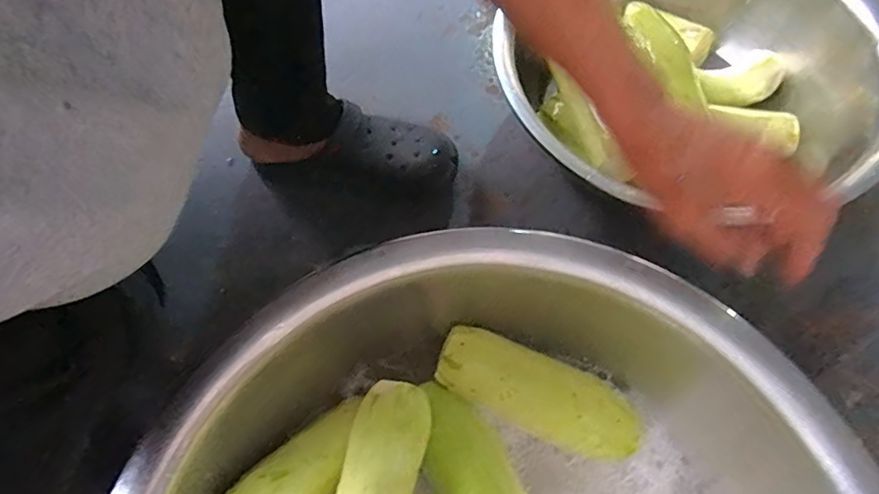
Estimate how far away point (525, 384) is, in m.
0.436
